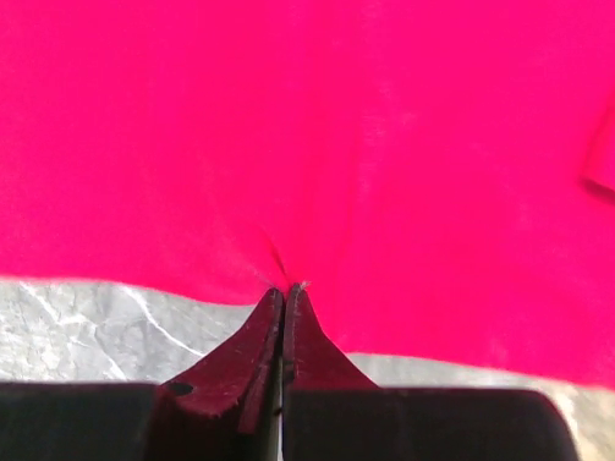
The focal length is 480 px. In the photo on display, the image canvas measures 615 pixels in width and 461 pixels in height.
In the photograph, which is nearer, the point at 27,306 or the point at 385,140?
the point at 385,140

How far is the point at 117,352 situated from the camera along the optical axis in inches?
7.97

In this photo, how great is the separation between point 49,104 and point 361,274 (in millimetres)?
128

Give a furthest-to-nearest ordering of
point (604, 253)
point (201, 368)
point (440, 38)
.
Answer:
point (604, 253), point (440, 38), point (201, 368)

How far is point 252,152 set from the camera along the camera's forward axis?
17.3 cm

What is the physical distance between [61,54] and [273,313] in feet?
0.385

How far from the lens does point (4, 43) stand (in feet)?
0.526

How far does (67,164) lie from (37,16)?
0.162 feet

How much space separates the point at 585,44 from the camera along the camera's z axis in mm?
161

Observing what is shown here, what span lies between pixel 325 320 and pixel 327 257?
0.091 ft

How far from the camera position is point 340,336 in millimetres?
196

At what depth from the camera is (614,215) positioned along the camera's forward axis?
0.180m

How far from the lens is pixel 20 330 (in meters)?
0.199

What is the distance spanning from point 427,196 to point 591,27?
0.249 feet

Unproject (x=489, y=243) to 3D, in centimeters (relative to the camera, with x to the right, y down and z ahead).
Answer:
(6.9, 0.5, 18.1)

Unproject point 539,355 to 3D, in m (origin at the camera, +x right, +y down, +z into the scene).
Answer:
(0.096, 0.051, 0.197)

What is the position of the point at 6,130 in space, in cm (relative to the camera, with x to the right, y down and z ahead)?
(-10.7, -3.6, 17.0)

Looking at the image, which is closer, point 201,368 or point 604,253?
point 201,368

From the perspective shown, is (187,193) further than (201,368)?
Yes

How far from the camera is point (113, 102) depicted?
16.7 cm

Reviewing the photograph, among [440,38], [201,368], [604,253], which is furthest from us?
[604,253]

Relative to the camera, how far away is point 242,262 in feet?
0.601

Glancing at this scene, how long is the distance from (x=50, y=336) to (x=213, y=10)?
0.481ft
